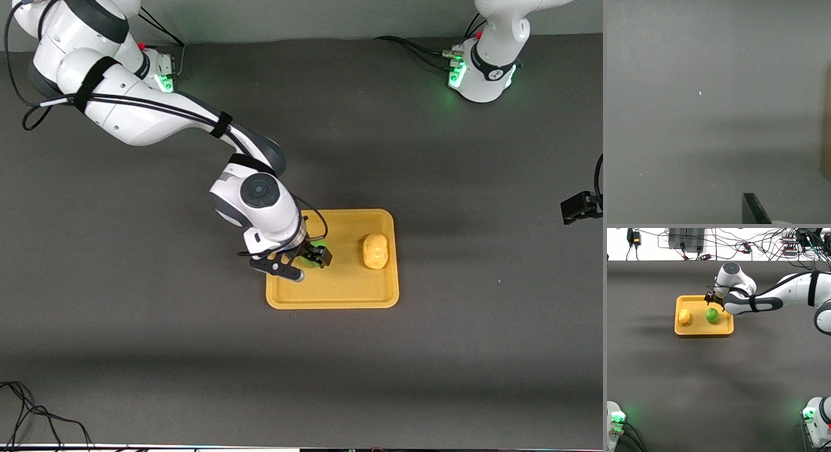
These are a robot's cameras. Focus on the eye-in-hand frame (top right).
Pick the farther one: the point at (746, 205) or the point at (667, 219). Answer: point at (667, 219)
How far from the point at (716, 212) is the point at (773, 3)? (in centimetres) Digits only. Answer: 44.6
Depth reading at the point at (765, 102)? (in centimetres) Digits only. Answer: 50.8
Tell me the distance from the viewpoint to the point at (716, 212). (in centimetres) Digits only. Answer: 54.3
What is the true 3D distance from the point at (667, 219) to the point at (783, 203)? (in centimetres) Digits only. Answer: 26.0
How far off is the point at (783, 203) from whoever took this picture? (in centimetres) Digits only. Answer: 55.0
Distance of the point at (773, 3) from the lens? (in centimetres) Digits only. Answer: 47.8
